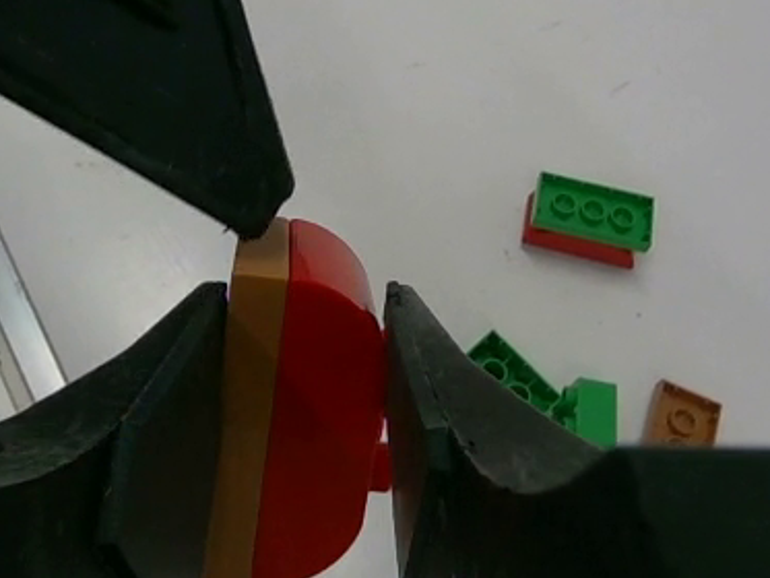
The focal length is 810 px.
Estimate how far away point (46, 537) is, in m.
0.060
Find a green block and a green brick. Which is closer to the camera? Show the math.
Green block: at (603, 215), depth ≈ 43.9 cm
Green brick: at (587, 407), depth ≈ 38.2 cm
Depths: 38.2 < 43.9
Closer to the camera: green brick
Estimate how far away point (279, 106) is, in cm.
50.1
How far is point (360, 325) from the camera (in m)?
0.136
